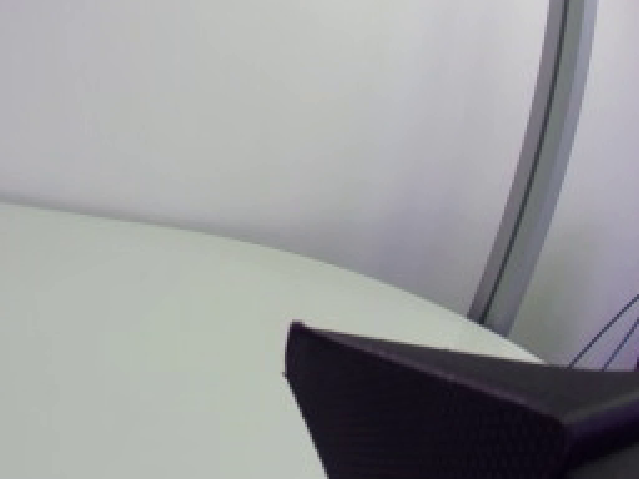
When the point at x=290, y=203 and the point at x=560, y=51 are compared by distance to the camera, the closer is the point at x=560, y=51.
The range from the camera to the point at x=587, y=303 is 119.5 centimeters.
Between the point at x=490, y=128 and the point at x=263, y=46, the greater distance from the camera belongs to the point at x=490, y=128.
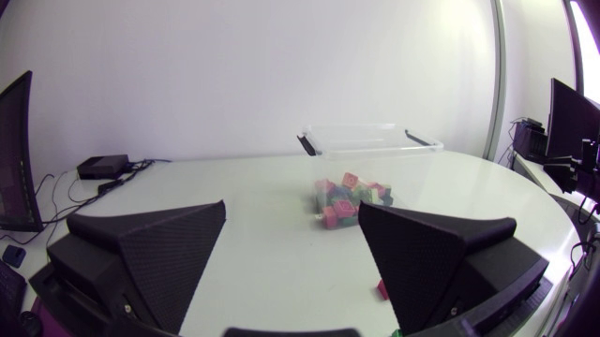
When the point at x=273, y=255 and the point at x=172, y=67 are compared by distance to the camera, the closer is the point at x=273, y=255.
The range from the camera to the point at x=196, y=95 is 67.5 centimeters.
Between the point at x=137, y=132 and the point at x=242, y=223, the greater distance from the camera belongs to the point at x=137, y=132.
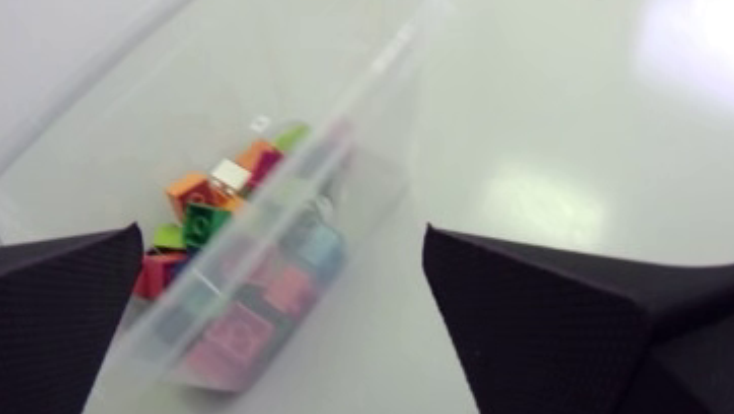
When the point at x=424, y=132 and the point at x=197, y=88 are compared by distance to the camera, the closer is the point at x=197, y=88.
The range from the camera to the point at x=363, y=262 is 35.0 centimeters.
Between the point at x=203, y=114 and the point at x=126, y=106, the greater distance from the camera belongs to the point at x=203, y=114.
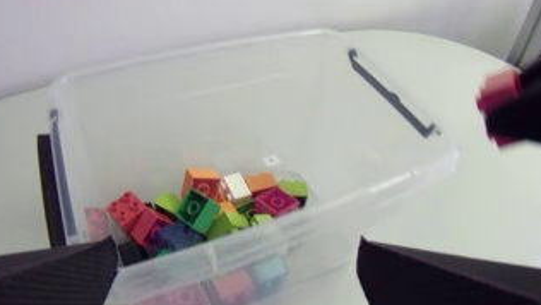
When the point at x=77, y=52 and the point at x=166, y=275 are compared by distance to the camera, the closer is the point at x=166, y=275.
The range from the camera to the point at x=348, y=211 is 22.9 centimeters.
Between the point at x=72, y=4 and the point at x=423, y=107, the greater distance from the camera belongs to the point at x=72, y=4.
